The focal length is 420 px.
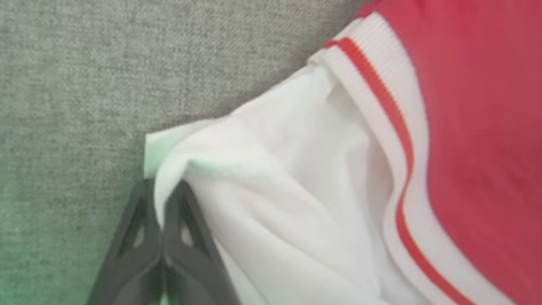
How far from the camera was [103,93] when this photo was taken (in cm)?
9.1

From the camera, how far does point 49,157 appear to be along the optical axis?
8.4 cm

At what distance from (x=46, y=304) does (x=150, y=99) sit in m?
0.051

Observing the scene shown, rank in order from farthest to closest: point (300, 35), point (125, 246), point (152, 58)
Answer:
point (300, 35) → point (152, 58) → point (125, 246)

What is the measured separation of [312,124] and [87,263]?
0.214ft

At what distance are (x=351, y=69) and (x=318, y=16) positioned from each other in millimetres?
19

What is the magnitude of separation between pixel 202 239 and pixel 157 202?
1.3 cm

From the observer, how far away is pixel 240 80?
0.108 m

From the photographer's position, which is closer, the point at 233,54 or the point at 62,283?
the point at 62,283

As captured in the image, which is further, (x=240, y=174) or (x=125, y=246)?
(x=240, y=174)

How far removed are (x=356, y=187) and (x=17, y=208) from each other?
0.083m

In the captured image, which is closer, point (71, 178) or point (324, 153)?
point (71, 178)

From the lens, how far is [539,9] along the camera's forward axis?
154 millimetres

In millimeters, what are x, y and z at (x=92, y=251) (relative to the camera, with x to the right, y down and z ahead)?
(-39, 22, 88)

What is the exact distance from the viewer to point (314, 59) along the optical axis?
0.116 meters

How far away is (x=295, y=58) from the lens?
117 millimetres

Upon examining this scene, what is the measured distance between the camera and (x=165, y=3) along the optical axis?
0.328 feet

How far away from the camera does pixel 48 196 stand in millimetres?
84

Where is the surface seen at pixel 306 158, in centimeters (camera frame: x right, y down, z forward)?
(0.9, 0.2, 11.2)

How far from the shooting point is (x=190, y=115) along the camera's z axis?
101mm

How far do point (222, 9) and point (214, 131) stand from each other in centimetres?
3.3

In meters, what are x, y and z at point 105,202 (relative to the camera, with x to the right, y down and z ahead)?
(-0.037, 0.011, 0.090)

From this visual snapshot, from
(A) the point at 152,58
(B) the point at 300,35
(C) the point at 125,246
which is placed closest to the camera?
(C) the point at 125,246
